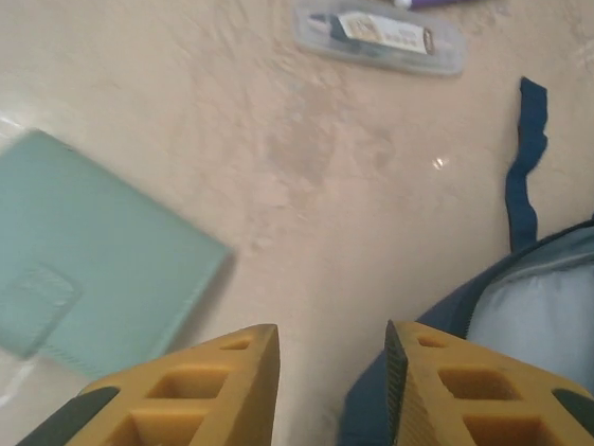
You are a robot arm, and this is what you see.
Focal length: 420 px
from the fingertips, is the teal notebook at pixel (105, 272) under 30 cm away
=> Yep
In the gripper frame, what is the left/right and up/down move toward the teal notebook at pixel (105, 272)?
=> 9.8 cm to the left, then 3.8 cm down
